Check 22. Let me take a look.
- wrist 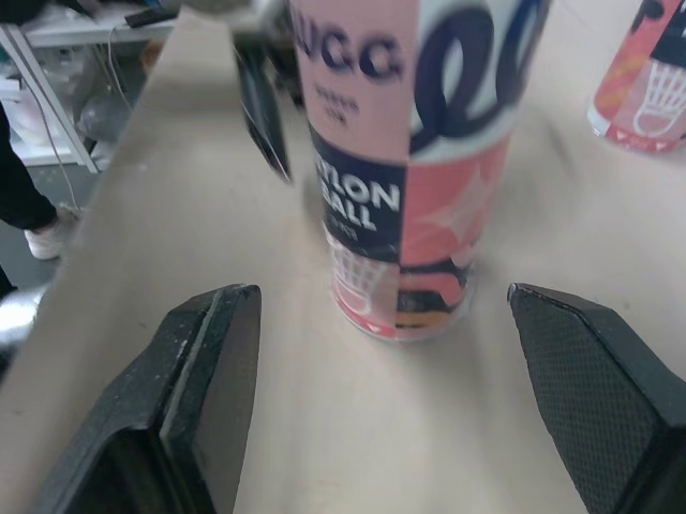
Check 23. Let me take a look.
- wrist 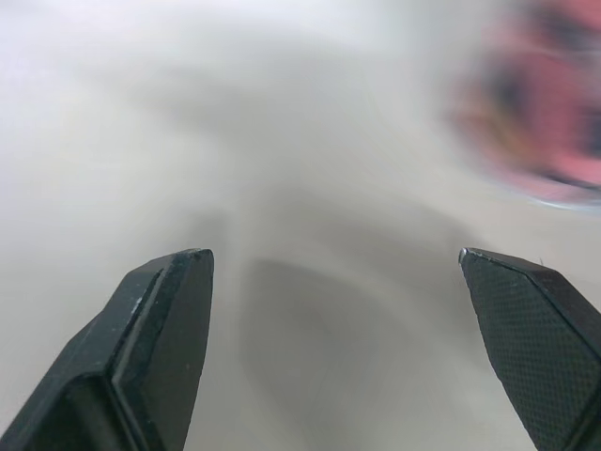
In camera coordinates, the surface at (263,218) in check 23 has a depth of 112 millimeters.
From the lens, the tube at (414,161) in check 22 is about 106 millimeters away.
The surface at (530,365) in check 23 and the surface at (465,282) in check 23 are 31 millimeters apart.
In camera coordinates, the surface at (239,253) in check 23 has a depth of 107 millimeters.
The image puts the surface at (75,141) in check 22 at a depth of 1378 millimeters.
